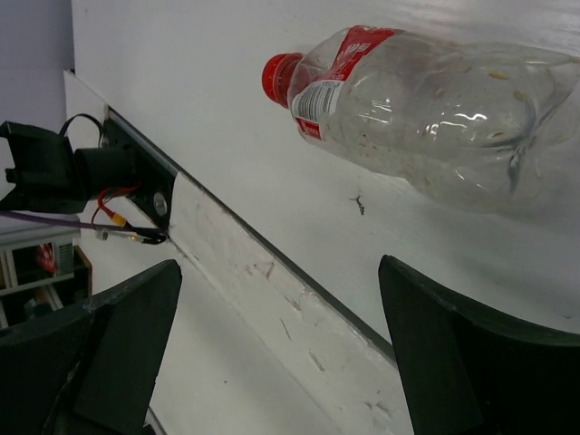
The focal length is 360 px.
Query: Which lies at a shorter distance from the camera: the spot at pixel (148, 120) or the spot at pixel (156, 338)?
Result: The spot at pixel (156, 338)
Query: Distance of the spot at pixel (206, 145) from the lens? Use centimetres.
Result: Approx. 33.9 centimeters
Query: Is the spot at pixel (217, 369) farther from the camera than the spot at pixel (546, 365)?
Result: Yep
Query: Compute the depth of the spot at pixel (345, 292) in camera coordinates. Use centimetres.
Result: Approx. 24.8 centimeters
